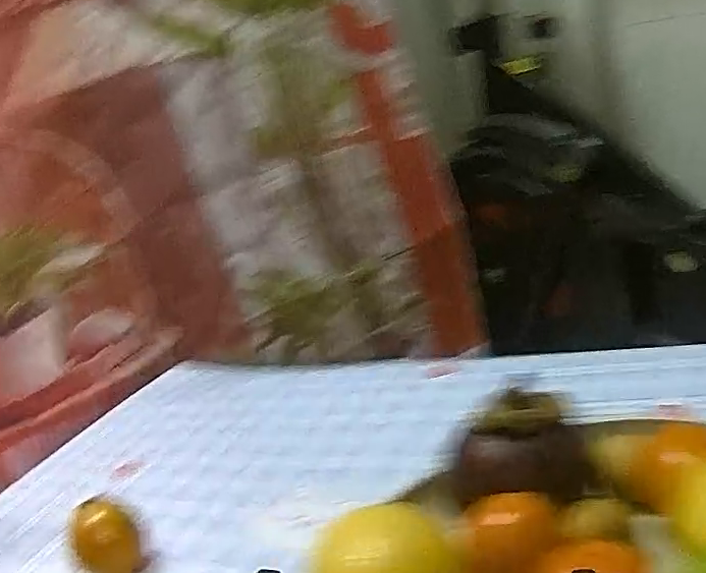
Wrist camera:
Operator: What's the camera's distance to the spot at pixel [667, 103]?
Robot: Approximately 48.8 inches.
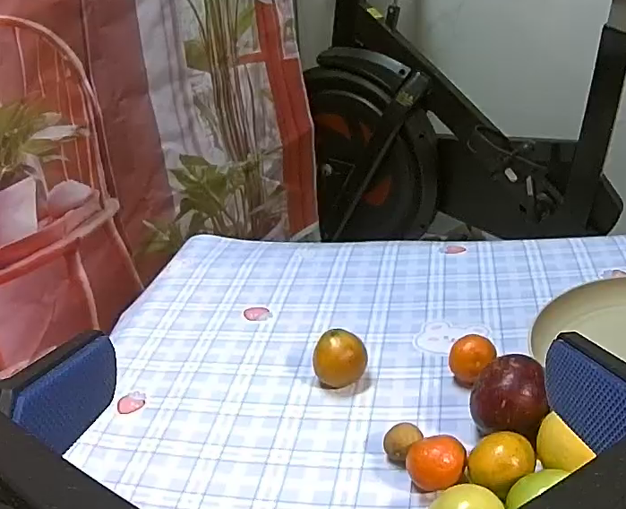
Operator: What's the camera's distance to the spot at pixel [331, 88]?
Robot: Approximately 56.0 inches.
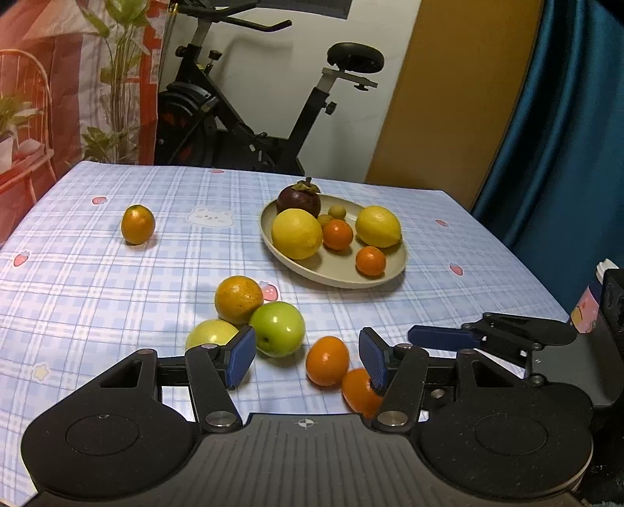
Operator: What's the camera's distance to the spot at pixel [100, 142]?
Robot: Approximately 29.0 inches.
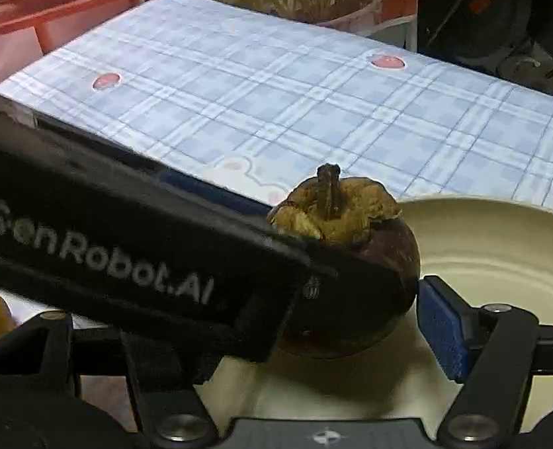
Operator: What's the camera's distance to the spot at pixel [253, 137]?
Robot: Approximately 11.5 inches.
